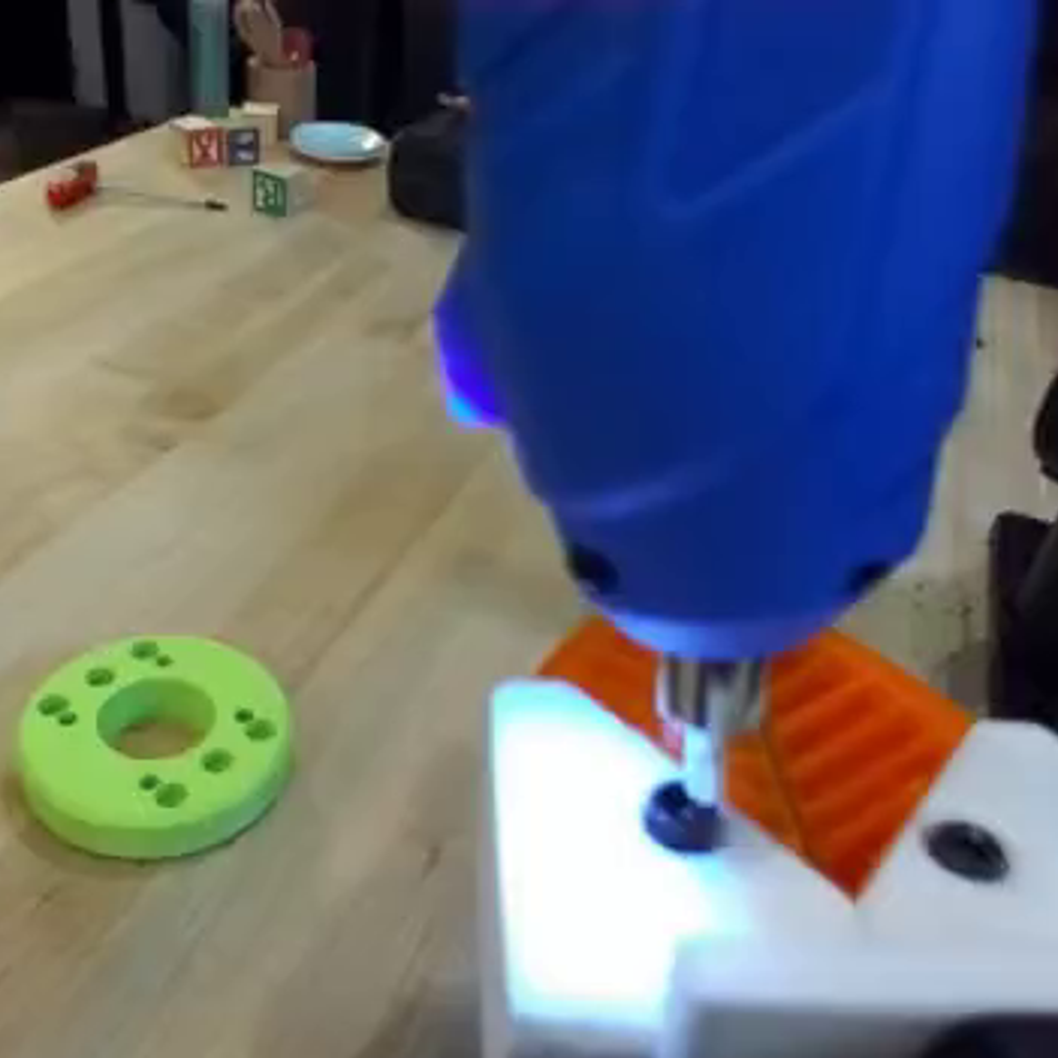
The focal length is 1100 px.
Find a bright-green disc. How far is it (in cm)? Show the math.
Location: (128, 803)
Edges: (19, 747), (290, 747)
Apparent span = 290 - 19 = 271 px
Actual span ≈ 8.6 cm
Depth = focal length × actual span / apparent span = 1100 × 8.6 / 271 = 34.9 cm
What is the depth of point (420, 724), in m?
0.40
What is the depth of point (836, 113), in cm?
9.5
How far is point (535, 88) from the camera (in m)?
0.10
